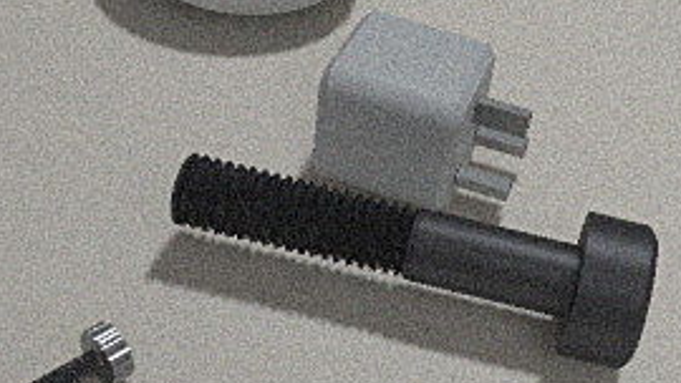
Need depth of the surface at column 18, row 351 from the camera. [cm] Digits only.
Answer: 26.2
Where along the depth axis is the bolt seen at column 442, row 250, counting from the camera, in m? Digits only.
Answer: 0.260
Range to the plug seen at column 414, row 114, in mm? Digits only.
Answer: 284
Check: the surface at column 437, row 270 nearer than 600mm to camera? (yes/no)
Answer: Yes.
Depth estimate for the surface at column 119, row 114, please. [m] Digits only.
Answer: 0.332
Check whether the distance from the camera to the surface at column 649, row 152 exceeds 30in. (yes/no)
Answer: No.
